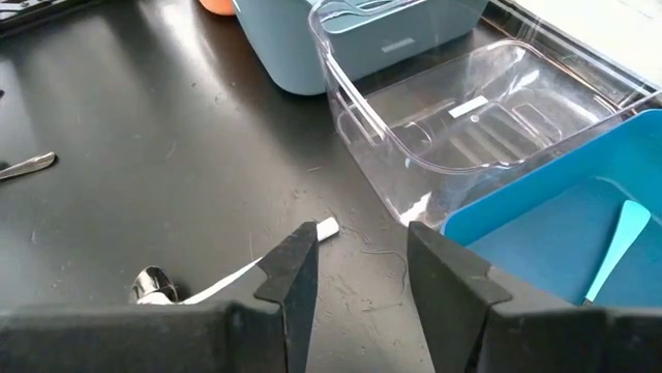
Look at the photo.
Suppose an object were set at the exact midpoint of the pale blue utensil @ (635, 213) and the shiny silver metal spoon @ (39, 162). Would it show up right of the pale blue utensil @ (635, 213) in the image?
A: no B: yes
A: no

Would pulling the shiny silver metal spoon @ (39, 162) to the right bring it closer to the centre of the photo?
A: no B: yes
B: yes

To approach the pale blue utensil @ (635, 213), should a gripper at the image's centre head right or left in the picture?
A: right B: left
A: right

